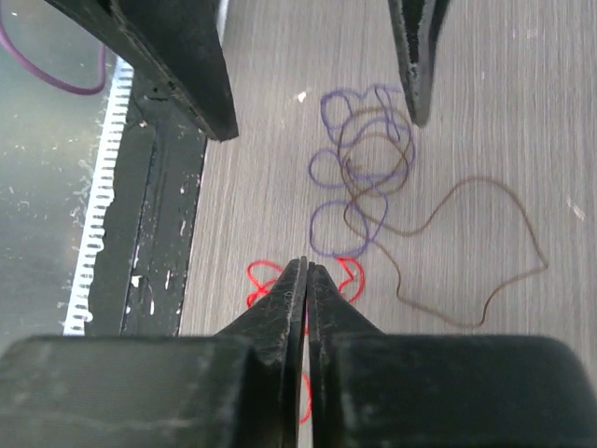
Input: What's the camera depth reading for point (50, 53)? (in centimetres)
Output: 50.8
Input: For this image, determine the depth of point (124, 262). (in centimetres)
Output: 43.7
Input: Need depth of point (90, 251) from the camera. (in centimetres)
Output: 44.7
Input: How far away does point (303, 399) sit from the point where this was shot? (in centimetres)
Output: 37.9
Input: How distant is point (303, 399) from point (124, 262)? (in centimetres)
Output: 23.5
